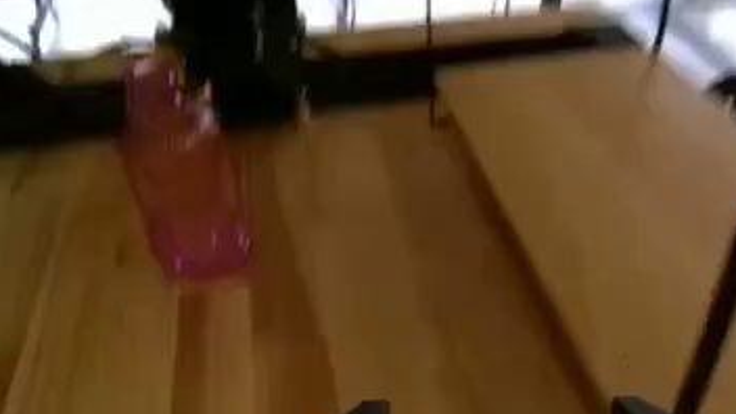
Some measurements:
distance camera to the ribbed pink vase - 385mm
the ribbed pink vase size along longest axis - 133mm
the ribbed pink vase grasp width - 59mm
